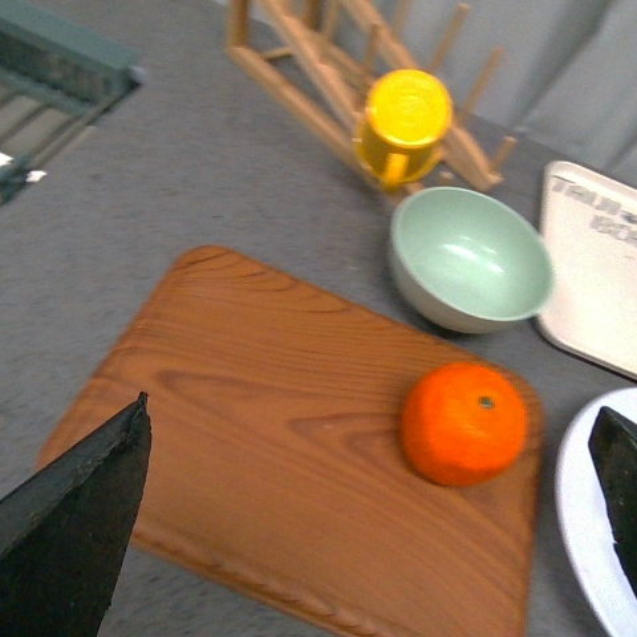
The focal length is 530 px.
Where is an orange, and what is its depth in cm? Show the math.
Location: (463, 422)
Edge pixels: (400, 424), (530, 424)
Span in pixels = 530 − 400 = 130 px
Real span ≈ 7.9 cm
Depth = focal length × real span / span in pixels = 530 × 7.9 / 130 = 32.2 cm
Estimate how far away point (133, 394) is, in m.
0.338
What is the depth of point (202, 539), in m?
0.299
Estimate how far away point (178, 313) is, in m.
0.380
